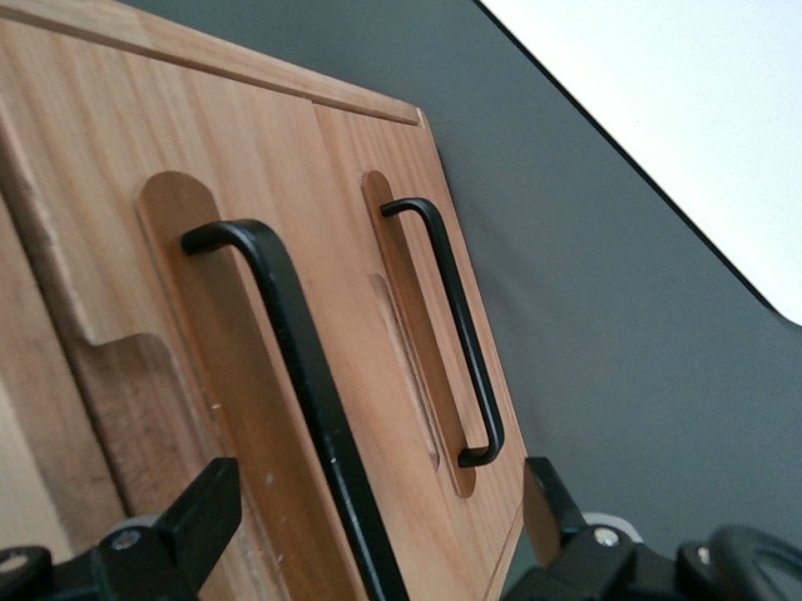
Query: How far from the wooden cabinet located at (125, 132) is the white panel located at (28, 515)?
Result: Roughly 10.7 centimeters
